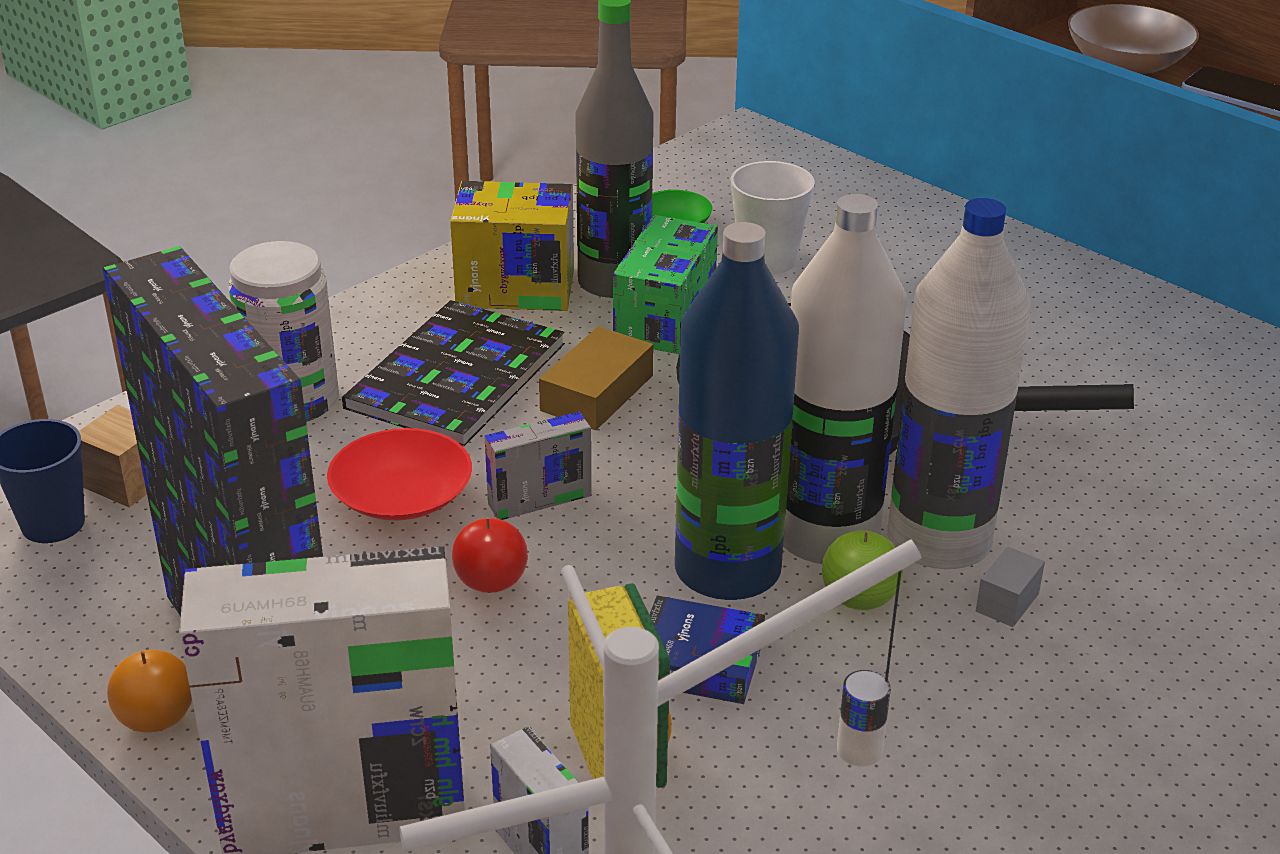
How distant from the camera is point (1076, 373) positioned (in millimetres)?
1667

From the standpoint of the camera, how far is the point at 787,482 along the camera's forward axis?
1.370 metres

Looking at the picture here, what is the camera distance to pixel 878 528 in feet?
4.733

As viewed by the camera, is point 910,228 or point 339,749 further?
point 910,228

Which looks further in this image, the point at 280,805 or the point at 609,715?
the point at 280,805

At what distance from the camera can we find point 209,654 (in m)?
1.069

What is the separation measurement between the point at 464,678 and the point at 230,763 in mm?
238

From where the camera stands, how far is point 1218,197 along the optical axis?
172.4cm

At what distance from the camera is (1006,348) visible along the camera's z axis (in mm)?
1312

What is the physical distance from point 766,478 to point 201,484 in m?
0.423

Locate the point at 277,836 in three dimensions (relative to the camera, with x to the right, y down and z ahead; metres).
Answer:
(-0.243, 0.275, 1.171)

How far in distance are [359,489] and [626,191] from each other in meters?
0.416

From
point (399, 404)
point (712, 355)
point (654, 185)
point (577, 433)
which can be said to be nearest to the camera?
point (712, 355)

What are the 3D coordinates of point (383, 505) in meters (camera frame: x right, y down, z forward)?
(-0.218, 0.067, 1.486)

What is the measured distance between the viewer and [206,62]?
4.124 metres

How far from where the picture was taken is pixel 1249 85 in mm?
2264

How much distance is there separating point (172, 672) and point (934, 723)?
0.556 metres
